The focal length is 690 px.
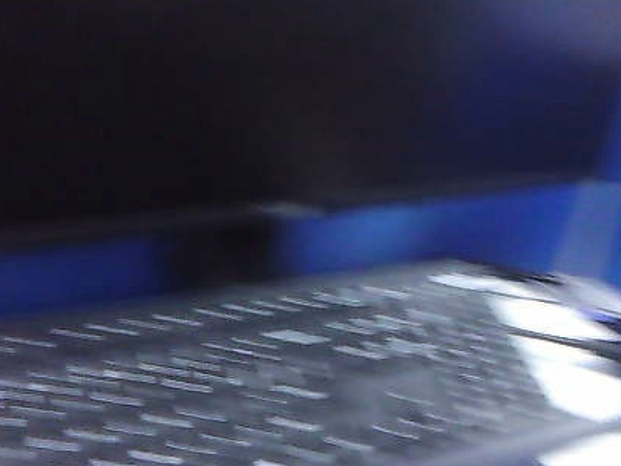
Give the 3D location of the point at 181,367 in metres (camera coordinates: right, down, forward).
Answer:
(-0.074, 0.077, 0.410)

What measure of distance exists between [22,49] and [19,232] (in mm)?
90

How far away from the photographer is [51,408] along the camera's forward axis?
373mm

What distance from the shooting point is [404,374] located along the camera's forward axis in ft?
1.477

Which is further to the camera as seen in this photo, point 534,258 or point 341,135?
point 534,258

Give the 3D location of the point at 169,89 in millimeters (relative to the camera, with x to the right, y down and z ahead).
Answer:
(-71, -72, 349)

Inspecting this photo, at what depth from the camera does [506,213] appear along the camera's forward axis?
77.1 cm

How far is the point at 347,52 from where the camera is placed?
389mm

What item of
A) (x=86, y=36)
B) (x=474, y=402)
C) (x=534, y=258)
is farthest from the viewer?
(x=534, y=258)

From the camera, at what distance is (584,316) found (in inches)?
24.27

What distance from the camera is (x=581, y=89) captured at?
1.650 feet

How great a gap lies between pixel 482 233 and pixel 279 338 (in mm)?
389

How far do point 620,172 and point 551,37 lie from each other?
14.91 inches

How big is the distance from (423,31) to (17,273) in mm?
314

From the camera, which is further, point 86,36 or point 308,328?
point 308,328

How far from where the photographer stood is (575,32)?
0.473 metres

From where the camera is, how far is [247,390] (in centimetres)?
41.1

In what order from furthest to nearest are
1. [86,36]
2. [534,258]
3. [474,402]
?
1. [534,258]
2. [474,402]
3. [86,36]

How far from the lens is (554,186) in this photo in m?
0.541

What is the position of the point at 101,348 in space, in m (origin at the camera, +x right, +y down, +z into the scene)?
(-0.118, 0.066, 0.405)

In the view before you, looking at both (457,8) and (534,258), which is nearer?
(457,8)

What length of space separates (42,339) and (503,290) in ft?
1.390

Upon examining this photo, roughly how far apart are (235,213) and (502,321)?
8.89 inches
